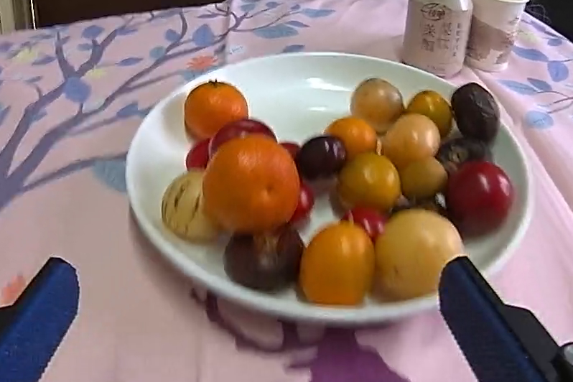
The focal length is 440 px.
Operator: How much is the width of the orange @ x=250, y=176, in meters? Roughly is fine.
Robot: Approximately 0.05 meters
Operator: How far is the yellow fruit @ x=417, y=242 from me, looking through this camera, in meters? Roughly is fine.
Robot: Approximately 0.18 meters
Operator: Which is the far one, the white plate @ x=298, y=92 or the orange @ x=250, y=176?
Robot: The white plate
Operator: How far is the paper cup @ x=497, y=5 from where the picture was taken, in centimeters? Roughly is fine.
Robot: Approximately 37 centimeters
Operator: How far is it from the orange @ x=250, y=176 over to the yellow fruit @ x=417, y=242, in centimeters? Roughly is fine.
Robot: Approximately 8 centimeters
